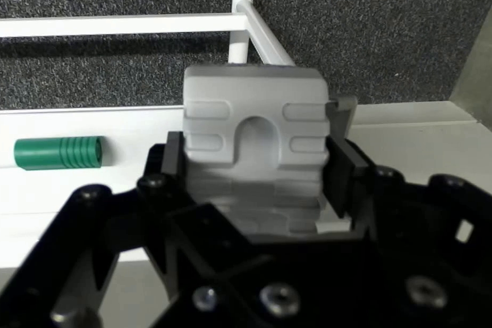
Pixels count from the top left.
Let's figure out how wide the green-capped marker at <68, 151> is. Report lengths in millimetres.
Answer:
17 millimetres.
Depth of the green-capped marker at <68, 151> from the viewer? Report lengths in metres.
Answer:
0.193 metres.
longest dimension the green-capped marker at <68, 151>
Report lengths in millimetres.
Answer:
44 millimetres.
